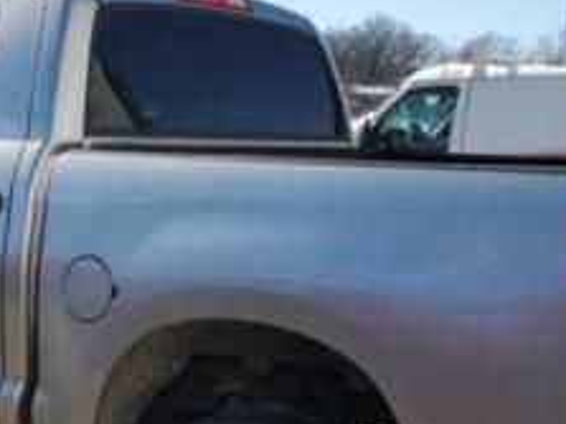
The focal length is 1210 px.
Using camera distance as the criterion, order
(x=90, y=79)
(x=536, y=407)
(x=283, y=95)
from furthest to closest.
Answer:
1. (x=283, y=95)
2. (x=90, y=79)
3. (x=536, y=407)

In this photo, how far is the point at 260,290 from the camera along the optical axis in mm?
3028

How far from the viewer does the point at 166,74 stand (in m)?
4.10

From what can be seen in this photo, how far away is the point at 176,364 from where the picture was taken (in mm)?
3429

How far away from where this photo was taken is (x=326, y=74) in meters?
5.04

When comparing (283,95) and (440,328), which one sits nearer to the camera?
(440,328)

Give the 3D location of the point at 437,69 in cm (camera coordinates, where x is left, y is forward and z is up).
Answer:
(-161, 1284, 149)

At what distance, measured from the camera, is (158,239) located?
126 inches

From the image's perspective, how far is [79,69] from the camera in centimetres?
367

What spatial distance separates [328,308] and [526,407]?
1.70 ft

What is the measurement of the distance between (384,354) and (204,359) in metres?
0.75

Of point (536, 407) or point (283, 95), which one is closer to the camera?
point (536, 407)

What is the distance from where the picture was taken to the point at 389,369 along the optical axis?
2890 millimetres

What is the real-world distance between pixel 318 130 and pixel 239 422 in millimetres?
1961

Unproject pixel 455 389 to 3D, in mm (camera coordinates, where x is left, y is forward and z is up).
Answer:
(-396, 2816, -411)

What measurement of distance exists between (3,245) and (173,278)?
0.60 metres

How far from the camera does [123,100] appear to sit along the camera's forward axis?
3866 millimetres

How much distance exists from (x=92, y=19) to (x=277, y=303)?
1.26 meters

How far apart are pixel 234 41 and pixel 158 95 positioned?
1.86ft

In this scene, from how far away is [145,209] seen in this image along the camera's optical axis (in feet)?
10.6

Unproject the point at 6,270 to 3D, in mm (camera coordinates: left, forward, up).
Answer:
(799, 3434, -168)

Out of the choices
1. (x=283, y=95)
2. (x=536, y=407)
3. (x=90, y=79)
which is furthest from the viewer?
(x=283, y=95)
